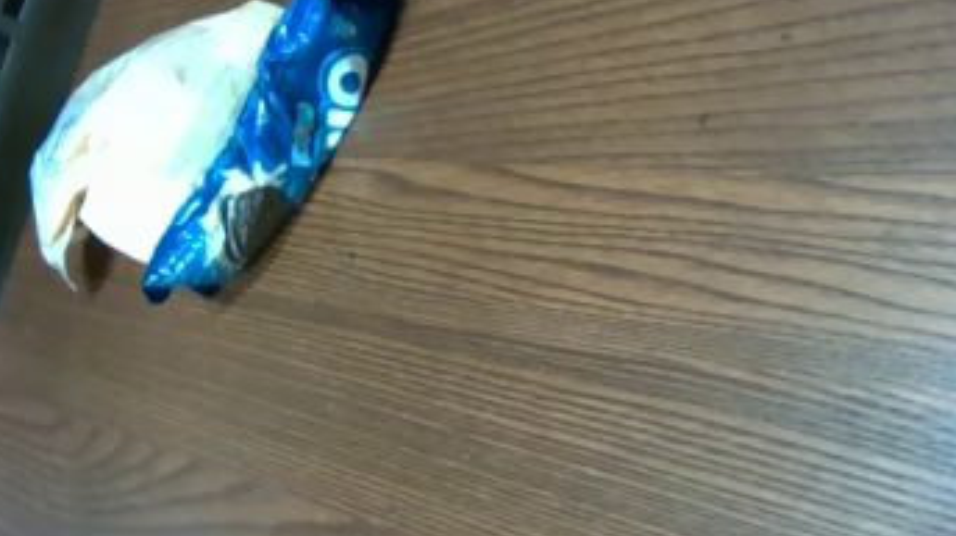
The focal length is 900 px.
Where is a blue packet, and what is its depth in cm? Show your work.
Position in the image: (332, 34)
Opposite edges: (237, 125), (321, 169)
Size in the image = √((321 - 237)² + (169 - 125)²) = 95 px
True size ≈ 4.4 cm
Distance from the camera = focal length · true size / size in the image = 900 · 4.4 / 95 = 41.7 cm
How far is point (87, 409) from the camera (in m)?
0.536
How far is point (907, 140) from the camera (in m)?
0.299
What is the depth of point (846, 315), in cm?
30.0
